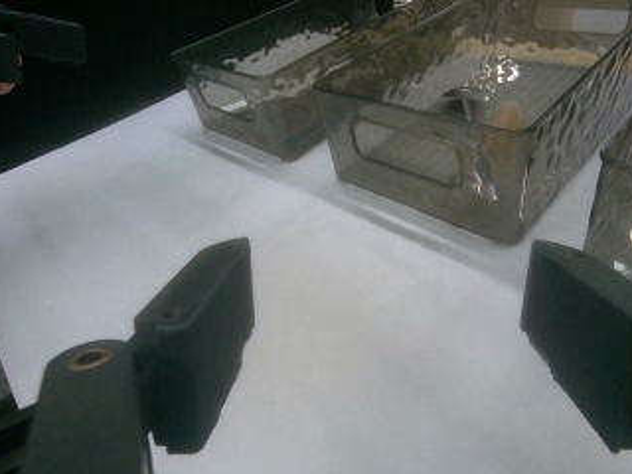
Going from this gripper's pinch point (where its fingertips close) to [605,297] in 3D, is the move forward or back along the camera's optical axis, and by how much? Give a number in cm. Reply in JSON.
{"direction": "back", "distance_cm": 4.3}

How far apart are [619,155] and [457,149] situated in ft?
0.249

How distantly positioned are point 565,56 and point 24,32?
44.5 cm

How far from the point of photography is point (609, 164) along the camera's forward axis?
0.166 m

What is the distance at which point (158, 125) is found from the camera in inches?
19.51

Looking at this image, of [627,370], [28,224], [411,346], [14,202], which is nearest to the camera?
[627,370]

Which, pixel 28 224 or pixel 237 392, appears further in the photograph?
pixel 28 224

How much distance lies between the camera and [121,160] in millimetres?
449

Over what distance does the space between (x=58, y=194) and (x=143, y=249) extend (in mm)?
157

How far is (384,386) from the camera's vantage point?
7.88 inches

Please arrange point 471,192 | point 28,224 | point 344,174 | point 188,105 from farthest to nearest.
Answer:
point 188,105 > point 28,224 > point 344,174 > point 471,192

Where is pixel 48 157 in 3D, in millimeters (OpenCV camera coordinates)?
(-294, -88, 494)

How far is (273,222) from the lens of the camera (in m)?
0.317

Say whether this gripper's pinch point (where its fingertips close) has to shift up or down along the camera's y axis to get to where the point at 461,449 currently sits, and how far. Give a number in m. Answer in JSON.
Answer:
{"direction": "down", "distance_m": 0.080}

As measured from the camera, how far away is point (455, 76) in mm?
401

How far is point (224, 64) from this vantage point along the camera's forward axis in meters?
0.458

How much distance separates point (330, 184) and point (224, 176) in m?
0.102

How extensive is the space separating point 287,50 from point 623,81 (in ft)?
1.157

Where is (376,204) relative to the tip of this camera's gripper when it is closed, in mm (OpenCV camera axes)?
(26, -30, 192)

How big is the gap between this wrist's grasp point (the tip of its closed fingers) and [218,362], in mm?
51

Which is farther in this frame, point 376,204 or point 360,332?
point 376,204

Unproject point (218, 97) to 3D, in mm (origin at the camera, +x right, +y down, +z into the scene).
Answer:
(-91, -131, 413)

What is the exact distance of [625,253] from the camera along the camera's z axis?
0.182m

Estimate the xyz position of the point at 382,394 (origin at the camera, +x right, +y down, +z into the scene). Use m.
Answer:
(0.031, 0.073, 0.197)

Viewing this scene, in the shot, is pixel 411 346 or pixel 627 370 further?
pixel 411 346

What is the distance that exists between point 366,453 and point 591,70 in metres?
0.232

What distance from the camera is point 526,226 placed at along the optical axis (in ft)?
0.800
